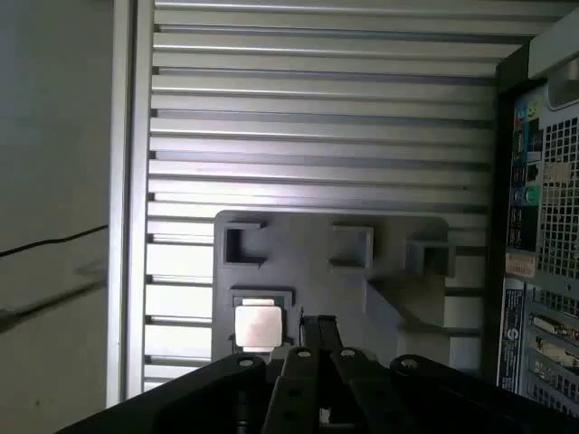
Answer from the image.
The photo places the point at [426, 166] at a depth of 13.2 in.
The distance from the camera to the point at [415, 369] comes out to 4.3 in.
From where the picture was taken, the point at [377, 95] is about 13.1 in away.
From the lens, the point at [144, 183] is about 13.4 in away.
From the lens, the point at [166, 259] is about 13.5 in away.
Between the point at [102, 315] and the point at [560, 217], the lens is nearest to the point at [560, 217].
